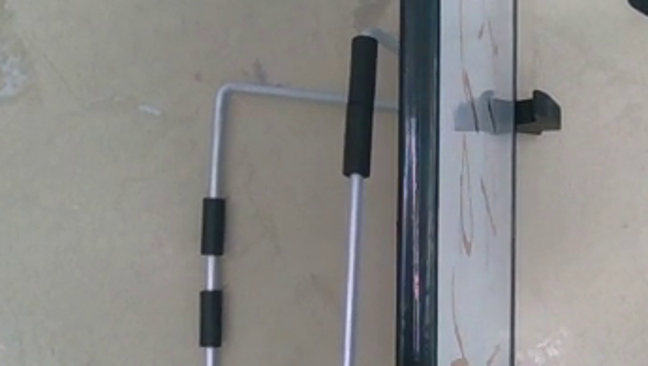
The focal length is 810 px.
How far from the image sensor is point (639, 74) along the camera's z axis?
17.85 inches

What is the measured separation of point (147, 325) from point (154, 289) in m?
0.016

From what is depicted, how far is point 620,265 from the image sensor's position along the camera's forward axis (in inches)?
17.18

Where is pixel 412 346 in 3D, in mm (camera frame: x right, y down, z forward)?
(13, 25, 121)

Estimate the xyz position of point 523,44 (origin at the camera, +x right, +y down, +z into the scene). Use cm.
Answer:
(10.8, -7.5, 43.5)

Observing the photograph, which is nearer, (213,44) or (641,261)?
(213,44)

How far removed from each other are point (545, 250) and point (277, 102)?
0.161m

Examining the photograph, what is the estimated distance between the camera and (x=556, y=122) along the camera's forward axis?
0.423 m

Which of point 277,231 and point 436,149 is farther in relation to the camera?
point 277,231

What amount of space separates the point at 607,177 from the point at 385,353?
163 mm

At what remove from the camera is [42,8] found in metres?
0.388

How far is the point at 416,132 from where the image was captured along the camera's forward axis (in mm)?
126

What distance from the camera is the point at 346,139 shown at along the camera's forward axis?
1.342 feet

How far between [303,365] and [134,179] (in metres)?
0.115

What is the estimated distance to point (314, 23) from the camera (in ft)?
1.356

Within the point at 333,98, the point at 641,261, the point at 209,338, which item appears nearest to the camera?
the point at 209,338

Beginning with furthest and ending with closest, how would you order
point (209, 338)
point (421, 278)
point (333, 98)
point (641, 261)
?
point (641, 261) > point (333, 98) > point (209, 338) > point (421, 278)

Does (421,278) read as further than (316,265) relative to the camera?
No

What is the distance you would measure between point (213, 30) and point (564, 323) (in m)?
0.234

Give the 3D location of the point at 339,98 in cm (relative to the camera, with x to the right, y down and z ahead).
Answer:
(0.9, -4.1, 41.1)

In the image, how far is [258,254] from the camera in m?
0.393

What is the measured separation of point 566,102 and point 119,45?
9.02 inches

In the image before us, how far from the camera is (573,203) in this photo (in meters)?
0.434
